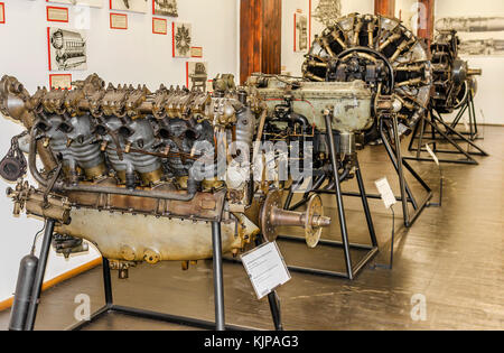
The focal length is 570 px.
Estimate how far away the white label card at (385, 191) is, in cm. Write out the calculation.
Edge pixels: (379, 178), (392, 206)
True size ≈ 23.8 cm
Apparent size = sqrt((392 - 379)^2 + (206 - 178)^2) = 31 px
Depth = focal length * true size / apparent size = 570 * 23.8 / 31 = 437.6 cm
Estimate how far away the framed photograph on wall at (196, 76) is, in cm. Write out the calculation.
Edge pixels: (197, 61), (197, 89)
True size ≈ 27.4 cm
Apparent size = 89 - 61 = 28 px
Depth = focal length * true size / apparent size = 570 * 27.4 / 28 = 557.8 cm
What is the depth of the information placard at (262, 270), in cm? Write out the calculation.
Edge pixels: (256, 246), (274, 290)
True size ≈ 21.5 cm
Apparent size = sqrt((274 - 256)^2 + (290 - 246)^2) = 48 px
Depth = focal length * true size / apparent size = 570 * 21.5 / 48 = 255.3 cm
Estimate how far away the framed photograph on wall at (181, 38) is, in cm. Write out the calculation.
Edge pixels: (182, 22), (181, 58)
True size ≈ 32.2 cm
Apparent size = sqrt((182 - 181)^2 + (58 - 22)^2) = 36 px
Depth = focal length * true size / apparent size = 570 * 32.2 / 36 = 509.8 cm
